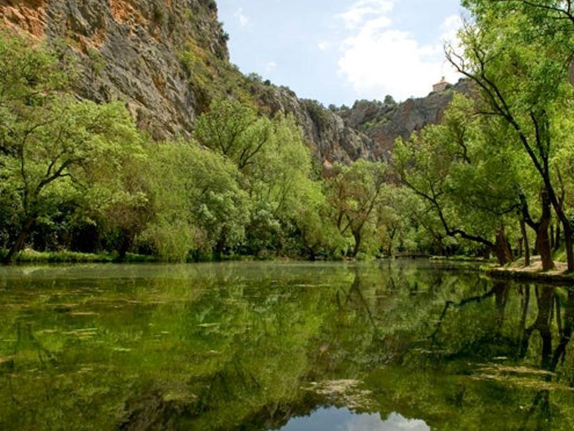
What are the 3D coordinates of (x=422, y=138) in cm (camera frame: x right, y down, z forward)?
(895, -509, 3298)

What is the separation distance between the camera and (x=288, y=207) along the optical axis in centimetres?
5041

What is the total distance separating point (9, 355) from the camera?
6176mm

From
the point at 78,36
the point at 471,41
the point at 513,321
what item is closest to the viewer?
the point at 513,321

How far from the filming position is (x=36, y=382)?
16.5 ft

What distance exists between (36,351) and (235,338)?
254 centimetres

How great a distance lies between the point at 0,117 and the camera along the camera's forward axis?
24033 mm

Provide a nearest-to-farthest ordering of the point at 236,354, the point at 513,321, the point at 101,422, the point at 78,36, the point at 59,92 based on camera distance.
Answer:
the point at 101,422 → the point at 236,354 → the point at 513,321 → the point at 59,92 → the point at 78,36

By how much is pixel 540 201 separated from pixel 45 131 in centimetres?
2834

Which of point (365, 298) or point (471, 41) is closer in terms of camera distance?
point (365, 298)

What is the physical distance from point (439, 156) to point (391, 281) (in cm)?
1243

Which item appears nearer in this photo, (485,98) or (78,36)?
(485,98)

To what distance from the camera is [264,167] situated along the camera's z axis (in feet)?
168

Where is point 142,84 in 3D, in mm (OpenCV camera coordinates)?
(-14333, -13029, 51651)

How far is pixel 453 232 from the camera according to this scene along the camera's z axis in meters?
30.5

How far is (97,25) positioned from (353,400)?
5081cm

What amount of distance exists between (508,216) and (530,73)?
9.76 m

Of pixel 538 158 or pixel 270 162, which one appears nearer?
pixel 538 158

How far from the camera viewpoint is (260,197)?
1919 inches

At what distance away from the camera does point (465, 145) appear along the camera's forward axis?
2874 cm

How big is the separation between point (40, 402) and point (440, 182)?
29.3 metres

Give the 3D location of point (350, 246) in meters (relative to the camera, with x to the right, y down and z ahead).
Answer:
(7.24, 3.49, 57.40)

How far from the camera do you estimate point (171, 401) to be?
4.55 metres
